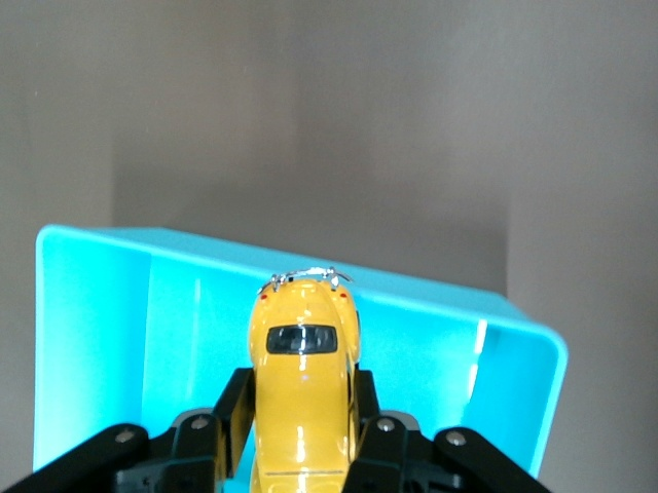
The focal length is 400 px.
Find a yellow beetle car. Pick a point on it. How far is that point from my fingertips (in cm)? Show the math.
Where the fingertips would meet: pixel (305, 392), depth: about 16.4 cm
Yellow beetle car: pixel (301, 385), depth: about 15.1 cm
Forward = object depth - fingertip depth = 15.1 - 16.4 = -1.3 cm
Right of the fingertips: about -0.1 cm
Down from the fingertips: about -0.7 cm
Distance = sqrt(forward^2 + right^2 + down^2) = sqrt((-1.3)^2 + (-0.1)^2 + (-0.7)^2) = 1.5 cm
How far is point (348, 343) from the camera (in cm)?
16.2
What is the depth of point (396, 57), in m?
0.284
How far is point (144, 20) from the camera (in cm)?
33.0
